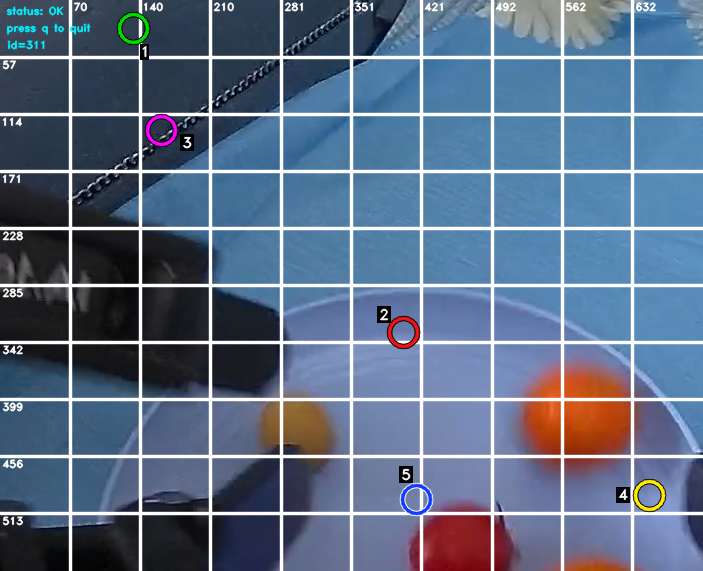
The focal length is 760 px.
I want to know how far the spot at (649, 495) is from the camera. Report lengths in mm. Somewhere near 224 mm.
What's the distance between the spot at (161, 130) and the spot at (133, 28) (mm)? Looks like 56 mm.
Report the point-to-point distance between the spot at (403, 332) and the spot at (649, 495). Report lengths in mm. Around 108 mm, point to point.
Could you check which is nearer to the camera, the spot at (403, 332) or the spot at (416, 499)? That would be the spot at (416, 499).
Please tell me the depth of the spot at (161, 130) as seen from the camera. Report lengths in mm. It's roughly 386 mm from the lens.
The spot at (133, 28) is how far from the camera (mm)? I'd estimate 355 mm.
